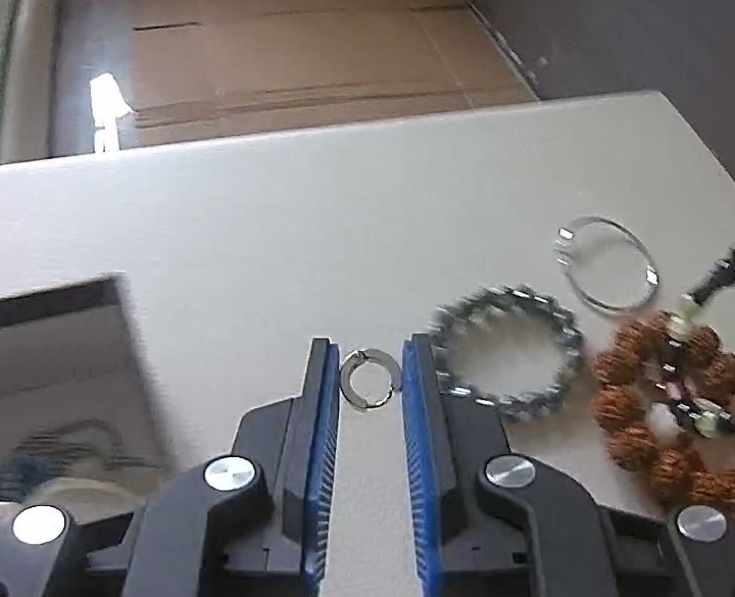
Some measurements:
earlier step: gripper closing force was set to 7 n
Which is at a greater distance from the camera, the point at <82, 221> or the table near <576, 157>? The table near <576, 157>.
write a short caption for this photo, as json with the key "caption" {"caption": "a robot gripper over a pale tabletop with rings and beaded jewelry"}
How far off is the point at <640, 108> from whoever took this picture? 35.4 centimetres.
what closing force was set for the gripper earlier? 7 n
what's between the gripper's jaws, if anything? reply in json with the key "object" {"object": "small silver ring"}
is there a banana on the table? no, there's no banana in view.
